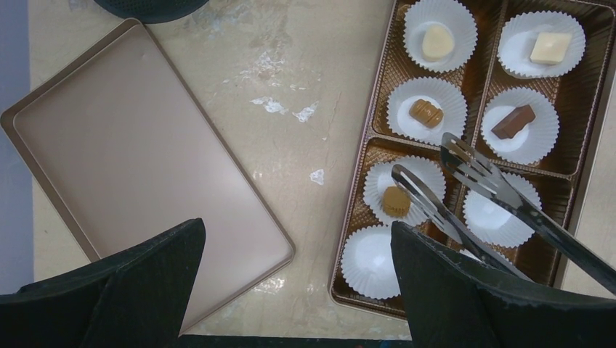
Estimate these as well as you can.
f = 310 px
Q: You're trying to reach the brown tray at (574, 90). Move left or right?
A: right
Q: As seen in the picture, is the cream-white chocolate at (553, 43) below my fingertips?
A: no
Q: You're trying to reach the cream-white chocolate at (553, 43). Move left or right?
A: right
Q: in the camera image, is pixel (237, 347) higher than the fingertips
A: no
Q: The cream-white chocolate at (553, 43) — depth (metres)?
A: 0.301 meters
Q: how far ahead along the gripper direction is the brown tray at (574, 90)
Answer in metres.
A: 0.180 meters
